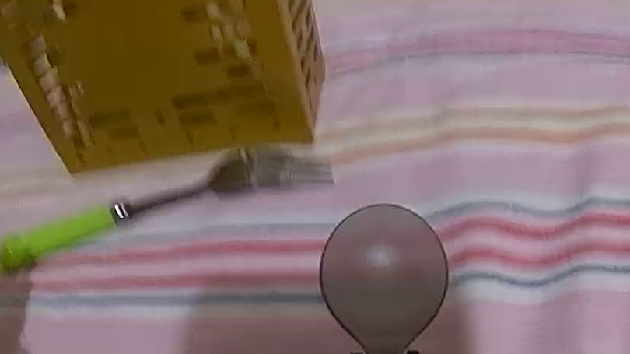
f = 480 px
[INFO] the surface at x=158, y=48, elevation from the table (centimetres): 6.0
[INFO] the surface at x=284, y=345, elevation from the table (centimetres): 0.0
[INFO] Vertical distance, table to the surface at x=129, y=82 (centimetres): 4.8
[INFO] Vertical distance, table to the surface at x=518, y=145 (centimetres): 0.0
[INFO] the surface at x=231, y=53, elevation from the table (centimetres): 5.0
